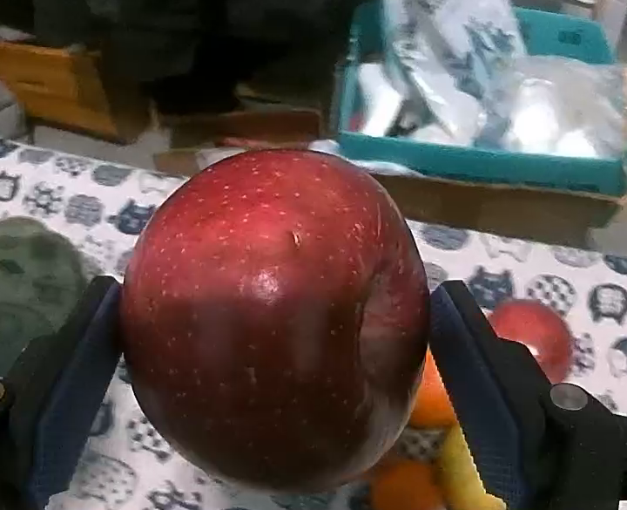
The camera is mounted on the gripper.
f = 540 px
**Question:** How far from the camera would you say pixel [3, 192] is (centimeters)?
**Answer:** About 47 cm

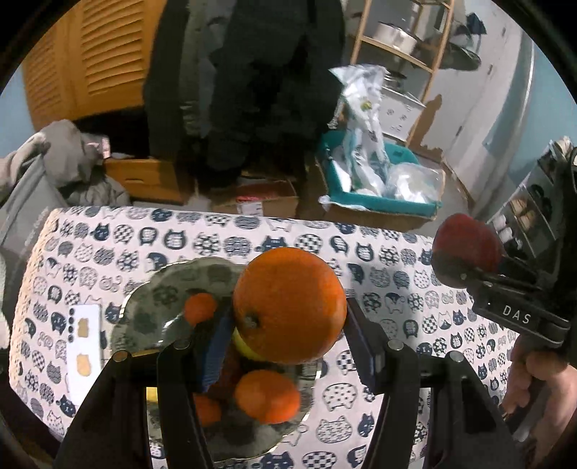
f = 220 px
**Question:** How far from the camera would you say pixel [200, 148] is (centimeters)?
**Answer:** About 52 cm

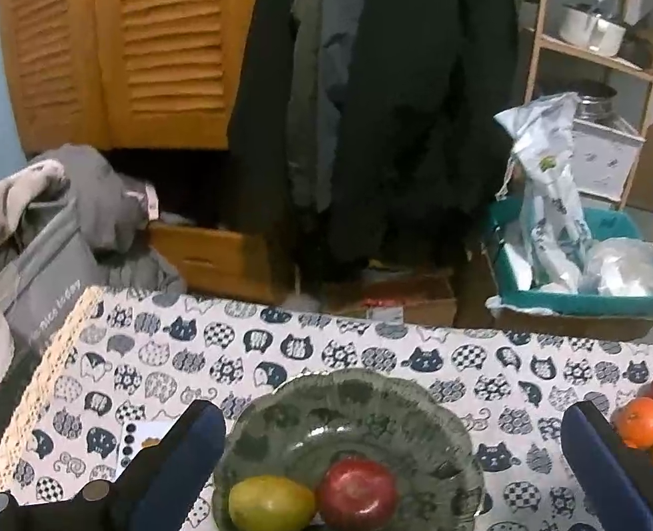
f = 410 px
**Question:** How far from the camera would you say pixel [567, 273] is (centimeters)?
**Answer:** About 62 cm

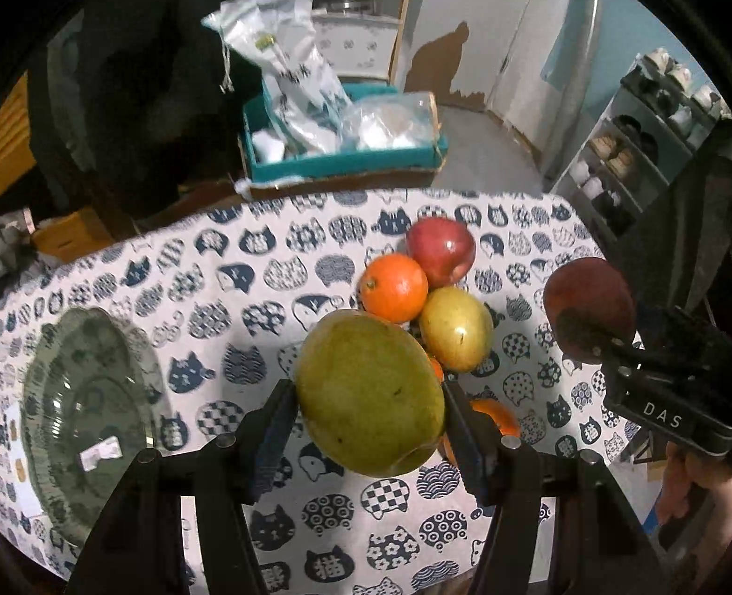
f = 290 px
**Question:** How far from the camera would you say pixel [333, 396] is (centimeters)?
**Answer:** About 9 cm

